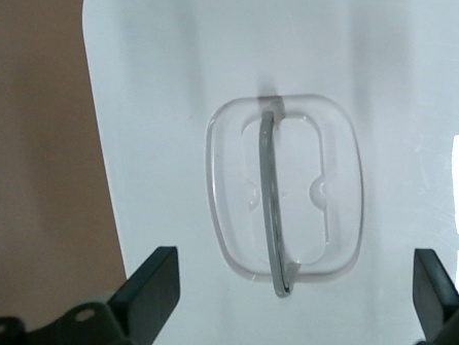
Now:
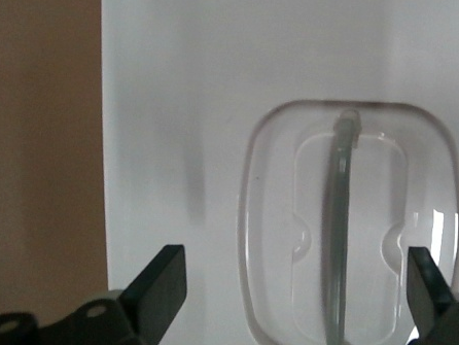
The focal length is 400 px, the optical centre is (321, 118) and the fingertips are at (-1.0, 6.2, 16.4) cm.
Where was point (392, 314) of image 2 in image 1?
[322, 240]
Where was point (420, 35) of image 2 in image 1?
[318, 47]
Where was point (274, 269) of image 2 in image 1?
[237, 217]
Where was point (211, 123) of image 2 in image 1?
[178, 120]
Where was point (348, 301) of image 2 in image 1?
[288, 234]
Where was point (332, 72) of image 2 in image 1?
[261, 76]
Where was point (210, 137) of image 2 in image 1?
[179, 130]
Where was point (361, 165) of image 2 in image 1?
[288, 138]
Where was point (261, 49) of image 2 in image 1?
[208, 64]
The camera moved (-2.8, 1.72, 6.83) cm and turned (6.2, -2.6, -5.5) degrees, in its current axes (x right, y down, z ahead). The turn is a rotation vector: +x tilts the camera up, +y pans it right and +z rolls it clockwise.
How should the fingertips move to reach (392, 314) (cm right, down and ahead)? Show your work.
In image 1: (322, 240)
Lens distortion: small
Without the rotation = (322, 240) rotated by (-6.2, 2.6, 5.5) degrees = (326, 290)
Disparity in x = 326 - 392 = -66 px
Pixels from centre = 326 - 321 = 5 px
Depth = (focal length · move right - pixels from centre · move ahead) / disparity = (400 · (-2.8) - 5 · 6.83) / (-66) = (-1120 - 34.15) / (-66) = -1154.15 / (-66) = 17.5 cm
Right of the camera = (x - centre x) · depth / focal length = (392 - 321) · 17.5 / 400 = 3.1 cm
Down from the camera = (y - centre y) · depth / focal length = (314 - 118) · 17.5 / 400 = 8.6 cm
Offset = (right, down, depth) - fingertips = (3.1, 8.6, 17.5) - (-1.0, 6.2, 16.4) = (4.1, 2.4, 1.1) cm
Between the fingers? no
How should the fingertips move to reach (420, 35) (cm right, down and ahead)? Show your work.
In image 1: (318, 47)
Lens distortion: small
Without the rotation = (318, 47) rotated by (-6.2, 2.6, 5.5) degrees = (341, 92)
Disparity in x = 341 - 420 = -79 px
Pixels from centre = 341 - 321 = 20 px
Depth = (focal length · move right - pixels from centre · move ahead) / disparity = (400 · (-2.8) - 20 · 6.83) / (-79) = (-1120 - 136.6) / (-79) = -1256.6 / (-79) = 15.9 cm
Right of the camera = (x - centre x) · depth / focal length = (420 - 321) · 15.9 / 400 = 3.9 cm
Down from the camera = (y - centre y) · depth / focal length = (35 - 118) · 15.9 / 400 = -3.3 cm
Offset = (right, down, depth) - fingertips = (3.9, -3.3, 15.9) - (-1.0, 6.2, 16.4) = (4.9, -9.5, -0.5) cm
Between the fingers? no
